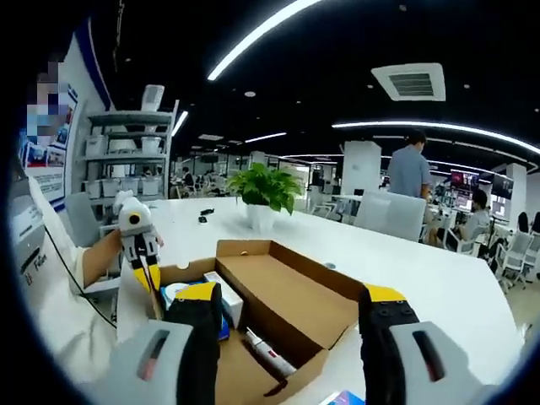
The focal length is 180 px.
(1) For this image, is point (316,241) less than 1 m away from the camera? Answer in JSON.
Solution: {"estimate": true}
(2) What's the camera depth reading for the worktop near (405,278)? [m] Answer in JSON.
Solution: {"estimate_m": 0.43}
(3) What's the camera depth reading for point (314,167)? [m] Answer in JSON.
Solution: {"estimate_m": 5.47}
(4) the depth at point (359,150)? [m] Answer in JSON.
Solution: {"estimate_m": 5.04}
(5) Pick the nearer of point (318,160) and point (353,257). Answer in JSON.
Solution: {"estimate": "point (353,257)"}
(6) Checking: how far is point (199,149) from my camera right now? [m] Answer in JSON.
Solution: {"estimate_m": 5.13}
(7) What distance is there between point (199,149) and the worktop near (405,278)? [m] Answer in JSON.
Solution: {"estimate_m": 6.02}
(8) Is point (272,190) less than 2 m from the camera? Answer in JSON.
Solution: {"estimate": true}
